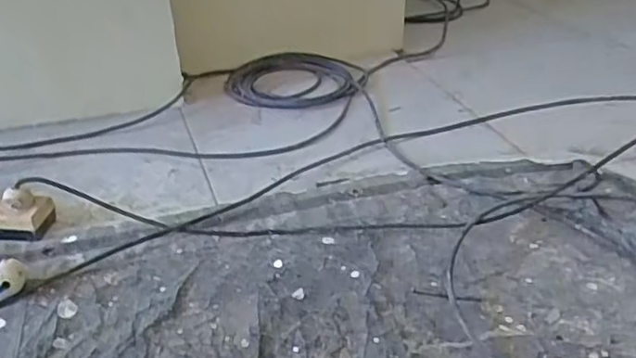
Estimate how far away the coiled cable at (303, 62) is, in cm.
127.1
